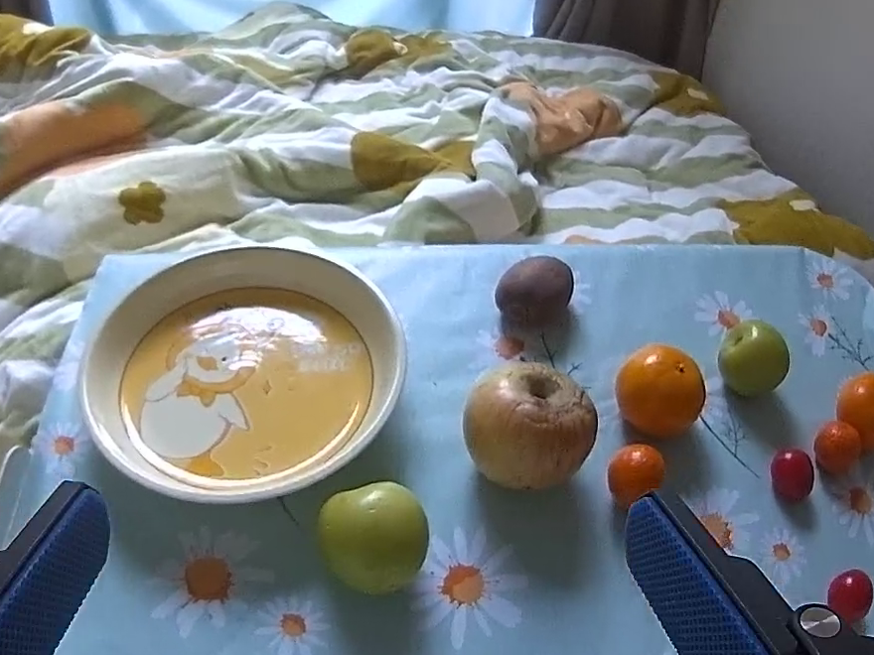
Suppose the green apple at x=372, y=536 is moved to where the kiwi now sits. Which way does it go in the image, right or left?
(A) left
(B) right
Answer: B
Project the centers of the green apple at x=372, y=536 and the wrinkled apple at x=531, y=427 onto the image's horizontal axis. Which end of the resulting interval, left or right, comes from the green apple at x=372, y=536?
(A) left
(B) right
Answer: A
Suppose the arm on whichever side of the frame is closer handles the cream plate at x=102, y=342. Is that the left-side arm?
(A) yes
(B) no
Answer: A
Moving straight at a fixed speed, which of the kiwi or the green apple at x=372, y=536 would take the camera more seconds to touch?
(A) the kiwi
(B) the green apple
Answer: A
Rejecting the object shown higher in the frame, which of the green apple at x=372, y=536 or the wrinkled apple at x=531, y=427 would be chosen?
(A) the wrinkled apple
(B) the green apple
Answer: B
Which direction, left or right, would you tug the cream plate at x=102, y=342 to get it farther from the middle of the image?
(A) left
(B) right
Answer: A
